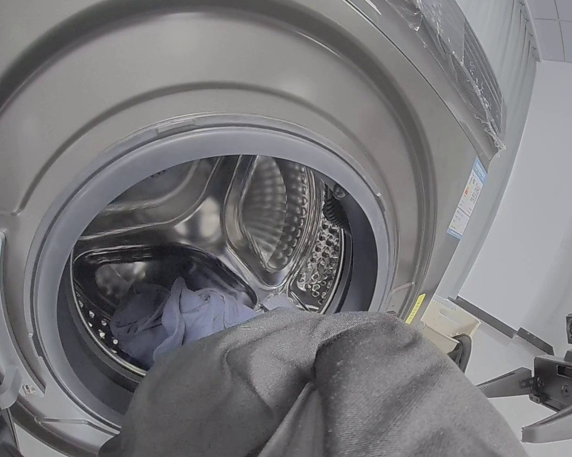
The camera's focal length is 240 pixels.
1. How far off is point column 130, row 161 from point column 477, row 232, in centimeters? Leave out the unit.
237.5
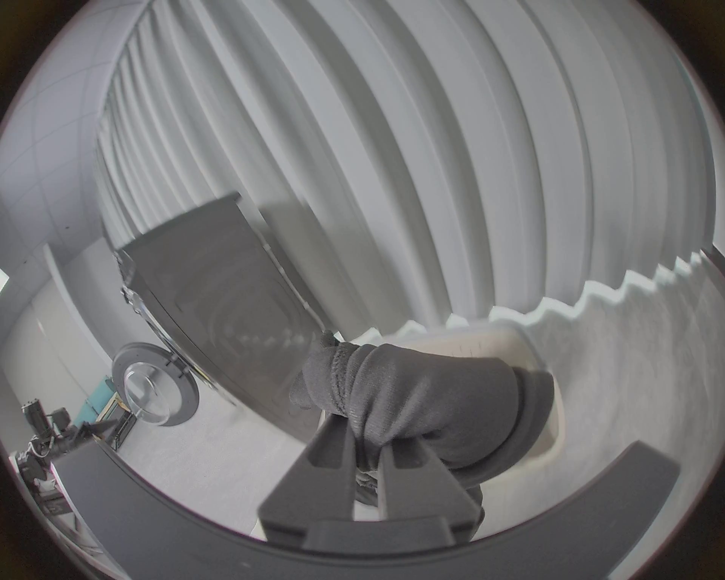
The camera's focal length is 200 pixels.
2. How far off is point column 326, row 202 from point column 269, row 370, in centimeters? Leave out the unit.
56.6
